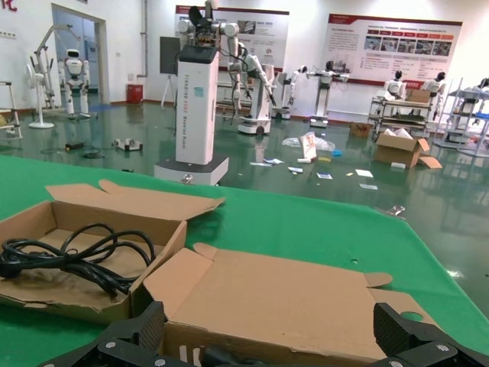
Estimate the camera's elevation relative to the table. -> 27.7 cm
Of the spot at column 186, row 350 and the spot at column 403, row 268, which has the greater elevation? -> the spot at column 186, row 350
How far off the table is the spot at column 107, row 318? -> 2.2 cm
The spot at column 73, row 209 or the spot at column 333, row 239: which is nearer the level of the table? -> the spot at column 333, row 239
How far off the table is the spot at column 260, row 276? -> 1.7 cm
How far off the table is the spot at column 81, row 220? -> 2.1 cm
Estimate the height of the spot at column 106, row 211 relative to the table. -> 4.6 cm
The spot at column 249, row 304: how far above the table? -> 3.2 cm
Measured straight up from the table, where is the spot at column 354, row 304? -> 2.0 cm
